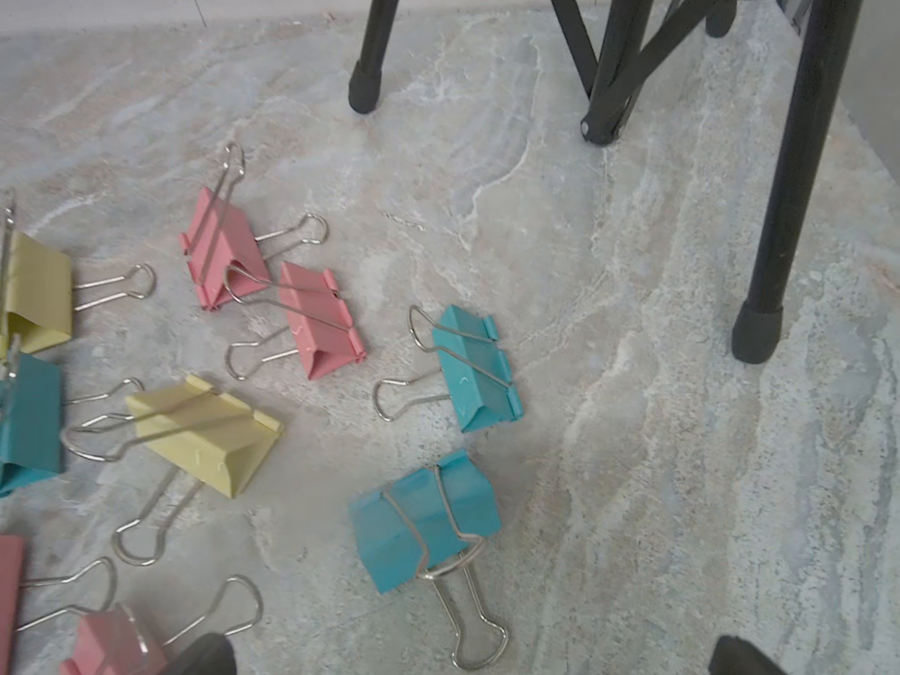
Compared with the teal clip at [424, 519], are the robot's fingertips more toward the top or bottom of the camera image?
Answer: bottom
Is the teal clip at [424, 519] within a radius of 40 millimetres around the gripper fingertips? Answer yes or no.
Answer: no
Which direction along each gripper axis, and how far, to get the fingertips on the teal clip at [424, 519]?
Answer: 17 millimetres left, 32 millimetres down, 72 millimetres forward
